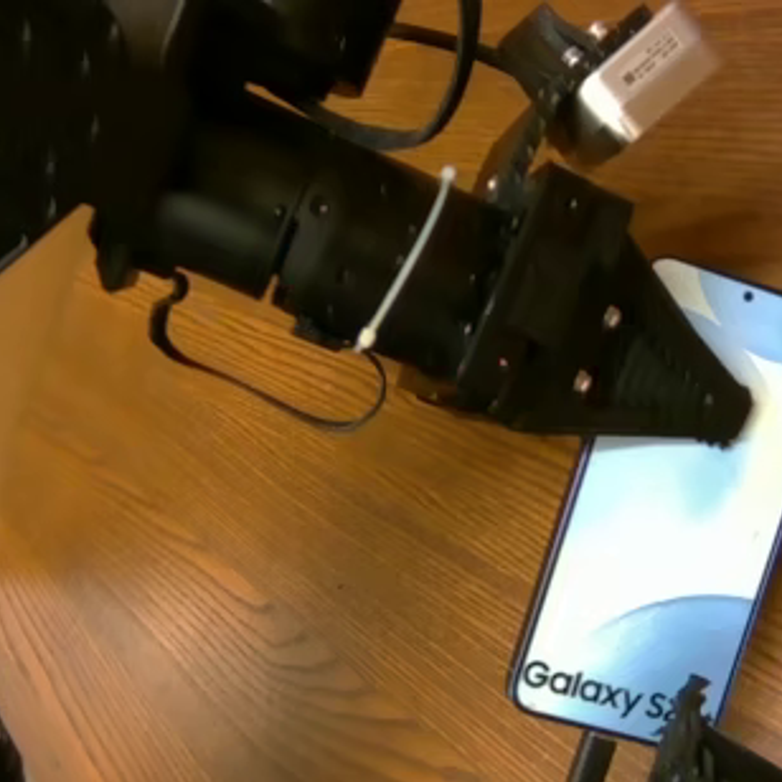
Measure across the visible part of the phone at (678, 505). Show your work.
Real size ≈ 15.6 cm
Endpoints: (604, 729), (752, 286)
Size in pixels = √((752 - 604)² + (729 - 286)²) = 467 px
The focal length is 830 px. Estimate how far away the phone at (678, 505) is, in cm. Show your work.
Distance = focal length · real size / size in pixels = 830 · 15.6 / 467 = 27.7 cm
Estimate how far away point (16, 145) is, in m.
0.19
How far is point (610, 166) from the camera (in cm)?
41.1
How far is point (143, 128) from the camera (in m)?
0.21
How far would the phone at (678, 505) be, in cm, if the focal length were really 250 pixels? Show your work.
Distance = focal length · real size / size in pixels = 250 · 15.6 / 467 = 8.4 cm
